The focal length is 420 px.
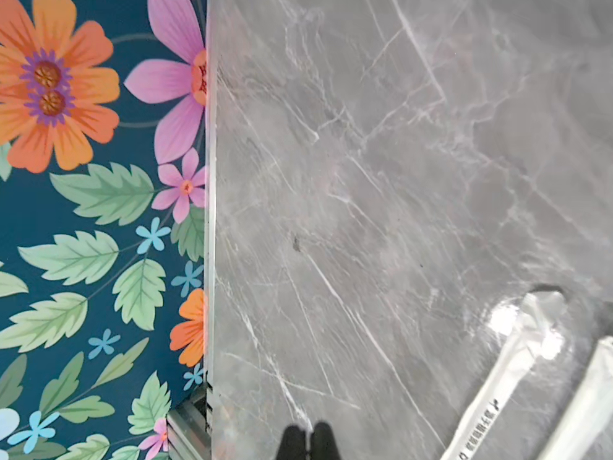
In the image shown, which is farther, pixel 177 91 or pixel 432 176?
pixel 177 91

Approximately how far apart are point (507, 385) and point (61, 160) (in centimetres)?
29.7

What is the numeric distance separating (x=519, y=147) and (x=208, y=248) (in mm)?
252

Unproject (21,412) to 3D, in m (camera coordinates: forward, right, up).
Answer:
(0.354, -0.235, -0.140)

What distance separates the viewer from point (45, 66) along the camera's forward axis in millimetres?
258

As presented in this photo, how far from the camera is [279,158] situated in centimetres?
23.2

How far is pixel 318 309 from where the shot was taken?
0.813 feet

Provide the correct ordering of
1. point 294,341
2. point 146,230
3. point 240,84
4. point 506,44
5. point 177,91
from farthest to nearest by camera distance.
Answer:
point 146,230 → point 177,91 → point 294,341 → point 240,84 → point 506,44

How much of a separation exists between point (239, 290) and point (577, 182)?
225 mm

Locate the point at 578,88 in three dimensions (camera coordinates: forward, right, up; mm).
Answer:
(128, 86, 42)

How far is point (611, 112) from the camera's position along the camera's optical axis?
12.4 cm

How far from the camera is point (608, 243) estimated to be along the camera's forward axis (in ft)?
0.444

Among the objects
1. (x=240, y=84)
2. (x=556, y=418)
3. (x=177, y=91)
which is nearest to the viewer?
(x=556, y=418)

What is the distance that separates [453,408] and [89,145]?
0.280m

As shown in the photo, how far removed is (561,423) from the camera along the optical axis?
6.52 inches

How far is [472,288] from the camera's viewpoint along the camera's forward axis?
6.88 inches

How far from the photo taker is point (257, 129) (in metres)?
0.238

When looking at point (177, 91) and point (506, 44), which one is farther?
point (177, 91)

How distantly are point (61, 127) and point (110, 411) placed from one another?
0.902ft

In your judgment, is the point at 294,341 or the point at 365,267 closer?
the point at 365,267

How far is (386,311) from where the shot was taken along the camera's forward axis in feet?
0.693

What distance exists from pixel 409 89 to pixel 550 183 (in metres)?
0.063

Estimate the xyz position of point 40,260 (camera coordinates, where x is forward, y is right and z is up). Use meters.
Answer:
(0.309, -0.194, -0.020)
